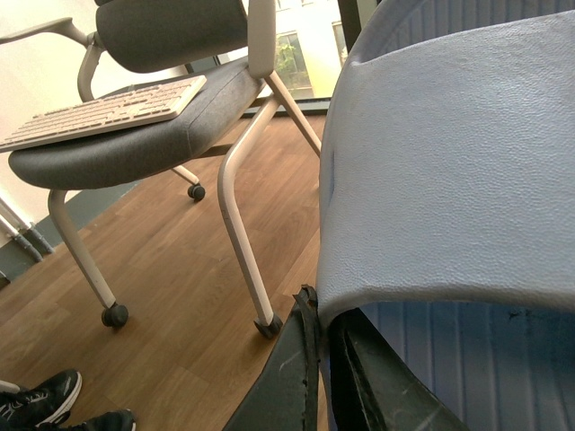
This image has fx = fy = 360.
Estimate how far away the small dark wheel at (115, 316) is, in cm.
99.0
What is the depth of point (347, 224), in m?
0.081
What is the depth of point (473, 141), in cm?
7.2
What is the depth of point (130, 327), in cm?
93.6
